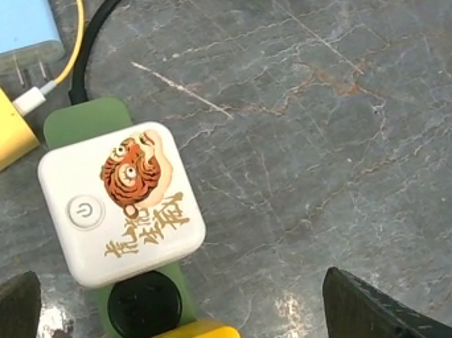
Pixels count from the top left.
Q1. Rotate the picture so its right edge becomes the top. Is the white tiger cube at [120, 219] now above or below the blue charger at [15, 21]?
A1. above

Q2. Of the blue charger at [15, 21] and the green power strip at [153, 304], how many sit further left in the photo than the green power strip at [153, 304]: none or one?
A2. one

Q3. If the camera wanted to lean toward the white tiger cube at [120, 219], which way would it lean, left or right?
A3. left

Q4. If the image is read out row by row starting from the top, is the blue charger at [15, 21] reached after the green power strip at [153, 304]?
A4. no

